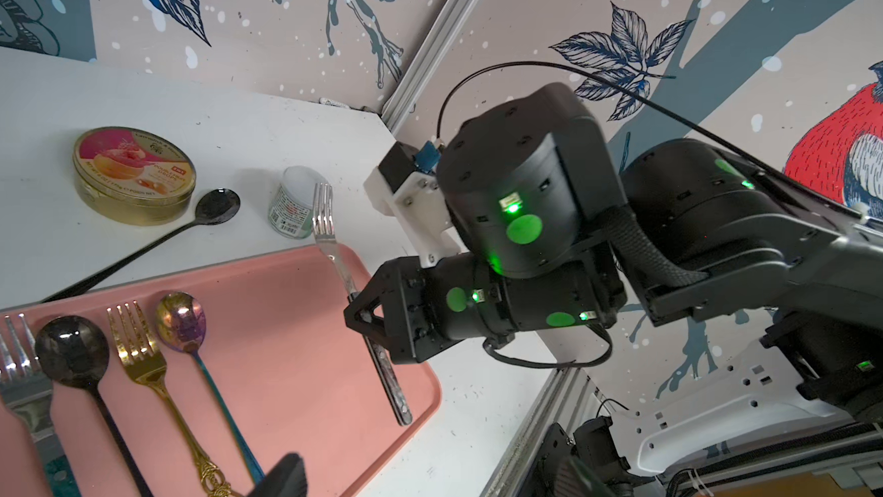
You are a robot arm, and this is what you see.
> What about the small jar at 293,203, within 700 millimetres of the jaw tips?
Yes.
